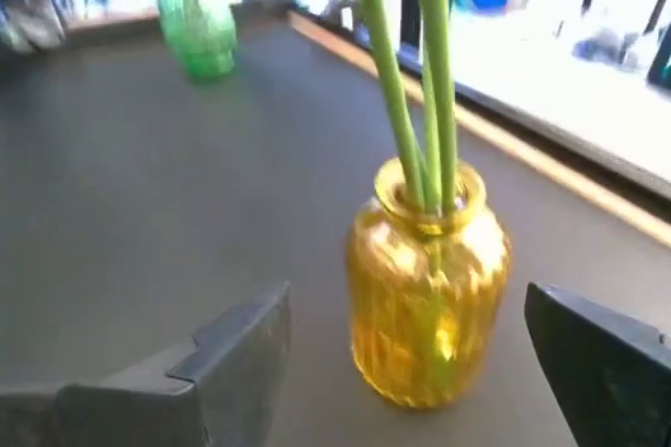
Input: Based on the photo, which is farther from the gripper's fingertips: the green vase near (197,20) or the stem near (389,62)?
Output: the green vase
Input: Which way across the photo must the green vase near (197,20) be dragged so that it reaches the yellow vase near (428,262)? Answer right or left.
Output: right
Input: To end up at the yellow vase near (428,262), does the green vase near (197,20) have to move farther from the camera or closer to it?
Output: closer
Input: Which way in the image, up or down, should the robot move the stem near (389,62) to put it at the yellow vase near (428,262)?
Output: down
